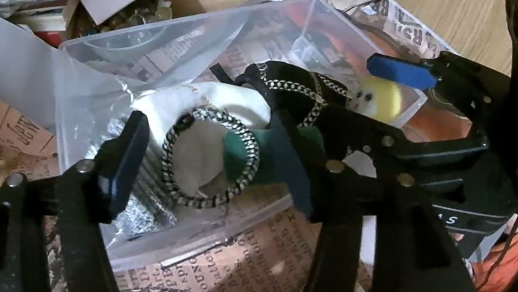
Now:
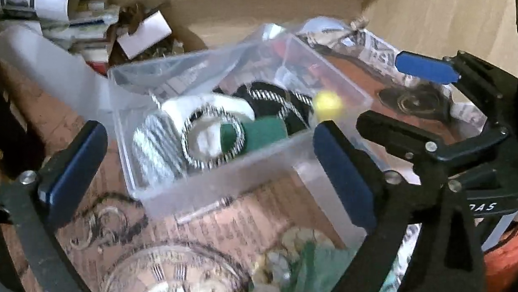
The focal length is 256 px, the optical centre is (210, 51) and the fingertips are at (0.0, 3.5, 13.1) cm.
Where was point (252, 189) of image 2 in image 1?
[266, 219]
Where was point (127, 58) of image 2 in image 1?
[94, 24]
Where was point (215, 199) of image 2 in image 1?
[214, 237]
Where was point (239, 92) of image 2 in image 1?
[248, 75]
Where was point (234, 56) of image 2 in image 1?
[238, 21]
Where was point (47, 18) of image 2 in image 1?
out of view
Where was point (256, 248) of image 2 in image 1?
out of view
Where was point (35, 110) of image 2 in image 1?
out of view
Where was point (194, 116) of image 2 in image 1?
[182, 123]
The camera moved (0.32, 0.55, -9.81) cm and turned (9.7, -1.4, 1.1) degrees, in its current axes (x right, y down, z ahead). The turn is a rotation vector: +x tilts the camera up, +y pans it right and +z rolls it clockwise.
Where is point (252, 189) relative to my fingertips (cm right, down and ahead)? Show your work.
Same point in image 1: (266, 219)
Lens distortion: too large to triangulate
Estimated depth ≈ 23.0 cm
Right of the camera ≈ 4.3 cm
Down from the camera ≈ 14.0 cm
Offset = (right, down, depth) − fingertips = (4.3, 14.0, 23.0) − (0.0, 3.5, 13.1) = (4.3, 10.5, 9.9) cm
Between the fingers? no
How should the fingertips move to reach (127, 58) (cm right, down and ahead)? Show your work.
Same point in image 1: (94, 24)
Lens distortion: too large to triangulate
Estimated depth ≈ 34.9 cm
Right of the camera ≈ -11.8 cm
Down from the camera ≈ 1.1 cm
Offset = (right, down, depth) − fingertips = (-11.8, 1.1, 34.9) − (0.0, 3.5, 13.1) = (-11.8, -2.4, 21.8) cm
Between the fingers? no
